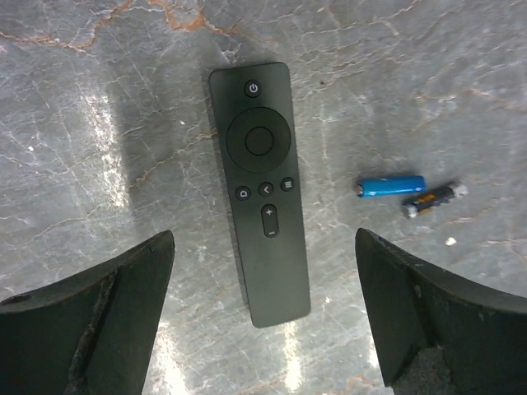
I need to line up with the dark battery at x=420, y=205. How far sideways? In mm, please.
Right by 98 mm
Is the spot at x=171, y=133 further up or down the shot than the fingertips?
Up
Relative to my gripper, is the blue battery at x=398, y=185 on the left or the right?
Right
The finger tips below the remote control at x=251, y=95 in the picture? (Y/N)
Y
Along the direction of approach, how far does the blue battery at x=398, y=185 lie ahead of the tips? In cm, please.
Roughly 4.7 cm
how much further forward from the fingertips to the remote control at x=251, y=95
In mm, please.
Roughly 50 mm
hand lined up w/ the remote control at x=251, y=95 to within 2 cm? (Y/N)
N
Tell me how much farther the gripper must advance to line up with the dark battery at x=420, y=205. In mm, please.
Roughly 45 mm
